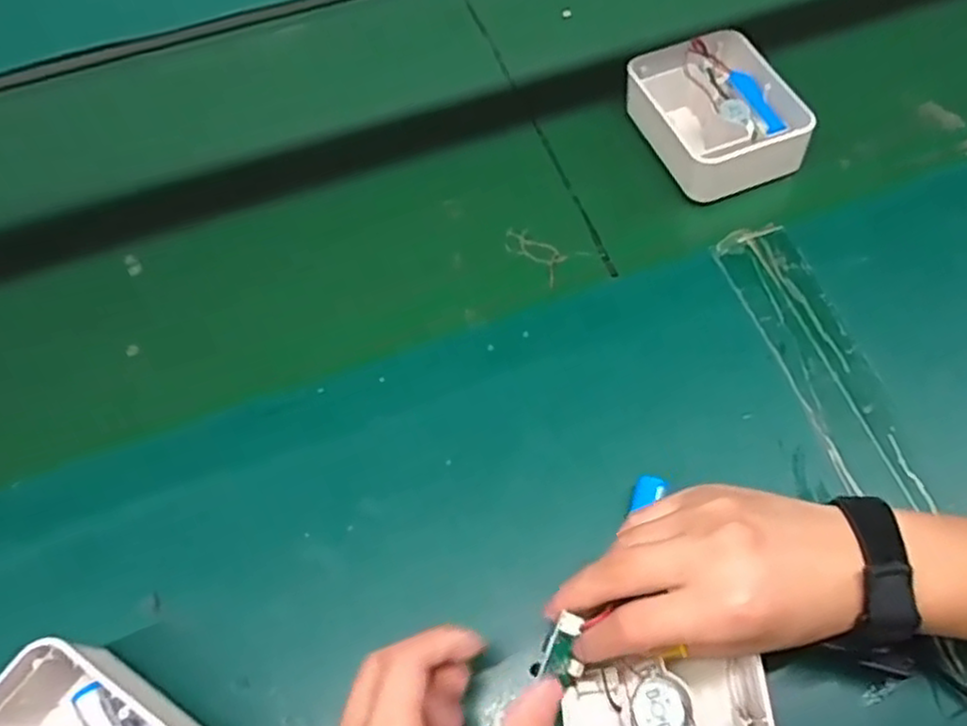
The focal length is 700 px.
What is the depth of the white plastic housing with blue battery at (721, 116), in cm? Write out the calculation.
Opposite edges: (672, 44), (769, 182)
True size ~ 12.9 cm
Size in the image = sqrt((769 - 672)**2 + (182 - 44)**2) = 169 px
Distance = focal length * true size / size in the image = 700 * 12.9 / 169 = 53.4 cm
